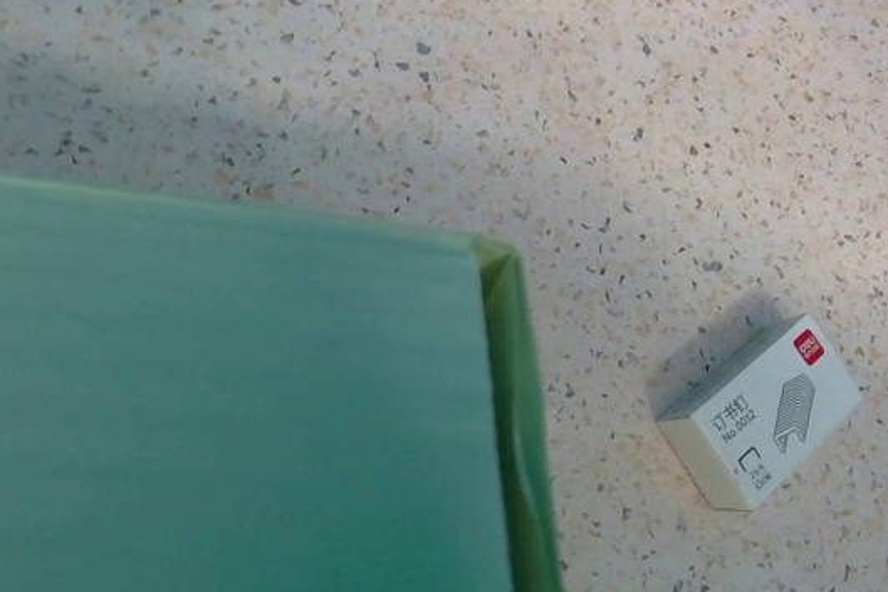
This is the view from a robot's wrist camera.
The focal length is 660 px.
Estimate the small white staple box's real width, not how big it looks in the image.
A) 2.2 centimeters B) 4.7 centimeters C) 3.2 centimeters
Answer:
C) 3.2 centimeters
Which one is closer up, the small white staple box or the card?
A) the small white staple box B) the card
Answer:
B) the card
